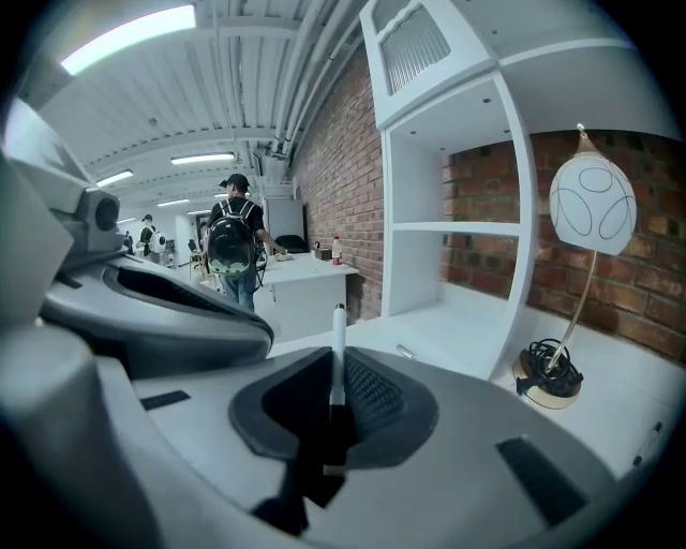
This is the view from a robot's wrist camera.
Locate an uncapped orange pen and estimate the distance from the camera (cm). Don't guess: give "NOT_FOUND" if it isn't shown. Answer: NOT_FOUND
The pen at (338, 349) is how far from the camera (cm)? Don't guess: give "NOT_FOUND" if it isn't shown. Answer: 11.1 cm
